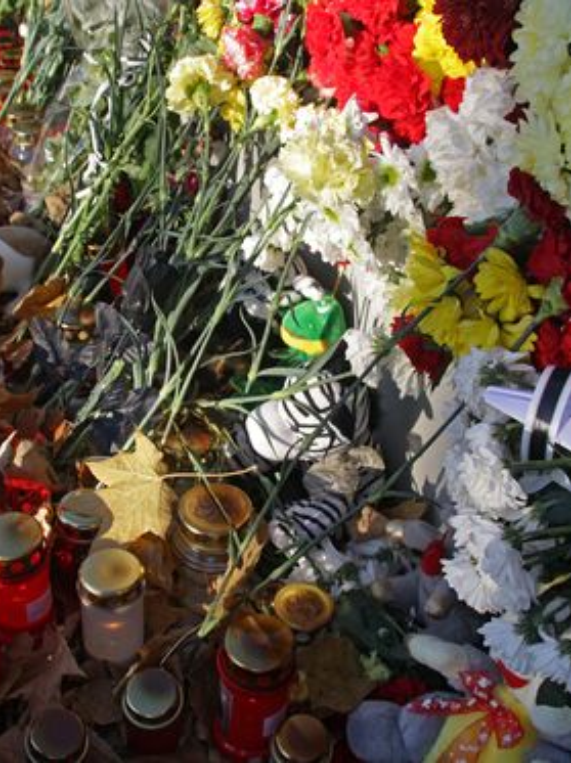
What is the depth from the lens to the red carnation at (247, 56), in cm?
189.1
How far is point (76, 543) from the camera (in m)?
1.617
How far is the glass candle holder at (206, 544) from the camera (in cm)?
160.9
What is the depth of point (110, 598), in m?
1.452
